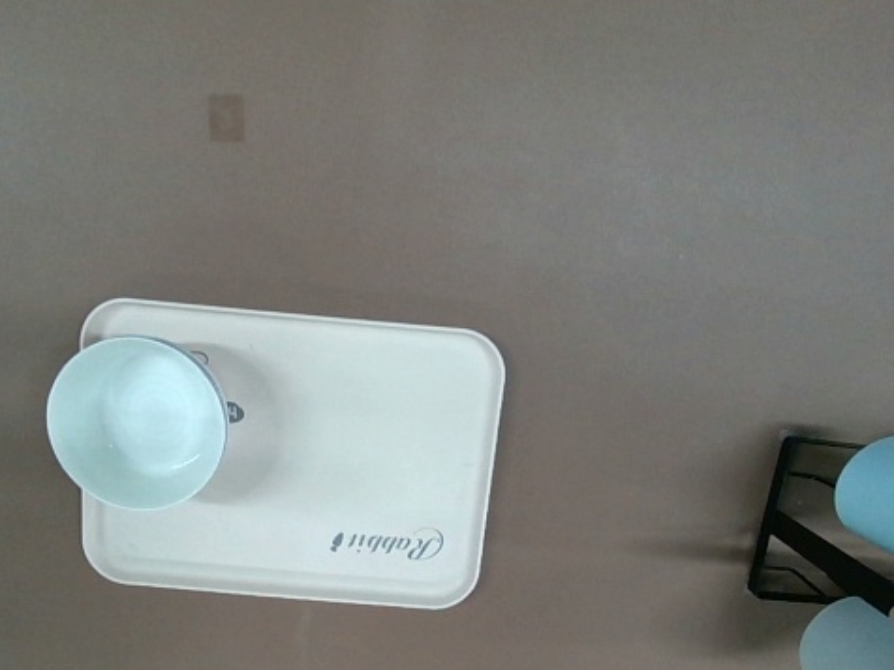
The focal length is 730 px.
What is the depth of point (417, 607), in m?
0.58
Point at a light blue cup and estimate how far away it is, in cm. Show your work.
Location: (138, 410)
Endpoints: (47, 423), (226, 423)
Apparent size = 226 - 47 = 179 px
Physical size ≈ 11.8 cm
Depth = focal length * physical size / apparent size = 730 * 11.8 / 179 = 48.1 cm
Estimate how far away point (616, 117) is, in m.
0.49
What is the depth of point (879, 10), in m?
0.48
